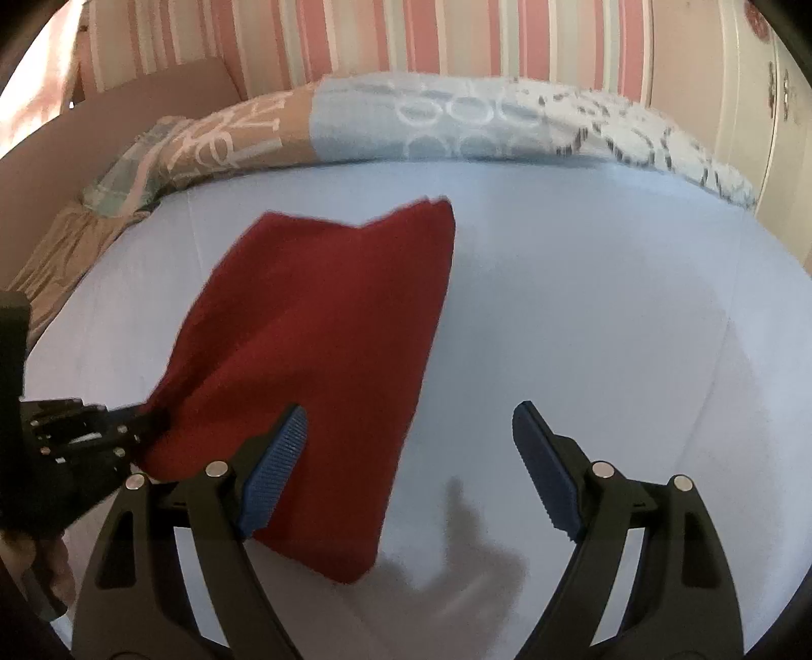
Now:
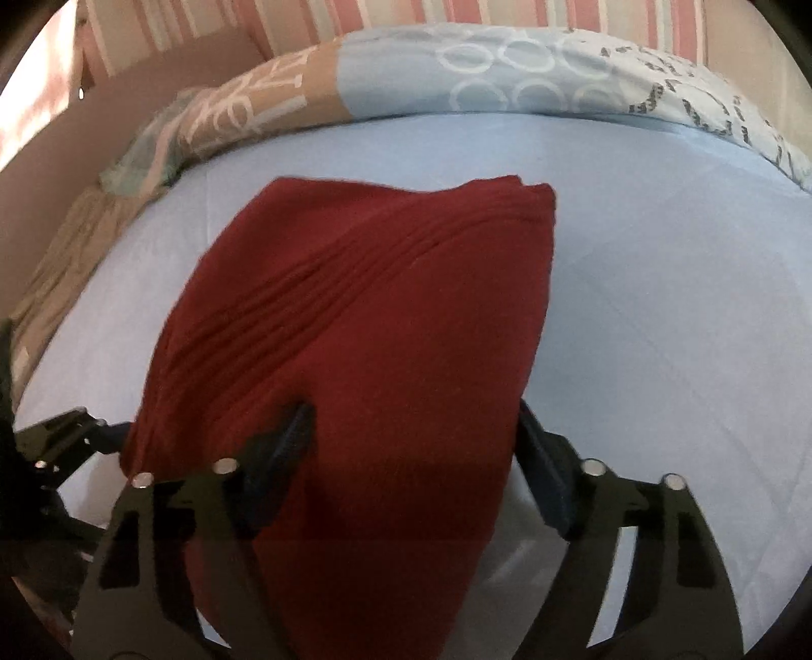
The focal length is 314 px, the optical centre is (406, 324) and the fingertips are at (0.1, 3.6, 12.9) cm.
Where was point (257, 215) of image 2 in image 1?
[251, 245]
